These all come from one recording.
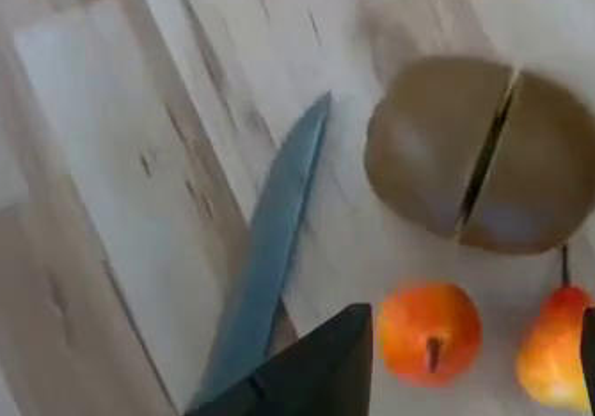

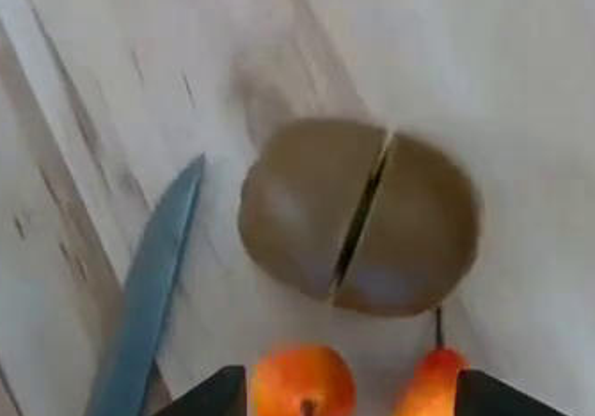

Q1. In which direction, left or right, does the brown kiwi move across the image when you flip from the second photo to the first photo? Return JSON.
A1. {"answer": "right"}

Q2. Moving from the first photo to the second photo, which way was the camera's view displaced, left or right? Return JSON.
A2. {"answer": "right"}

